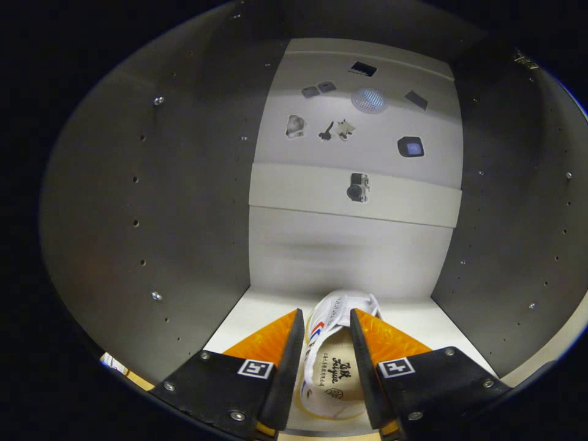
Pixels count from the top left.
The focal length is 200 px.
less depth (point 462,139 vs point 162,264): point 162,264
point 288,304 camera depth (millimetres): 300
lens-to-point 401,335 distance (millimetres): 86
depth to point 342,124 (millimetres): 283
point 184,150 depth from viewpoint (millimetres): 145
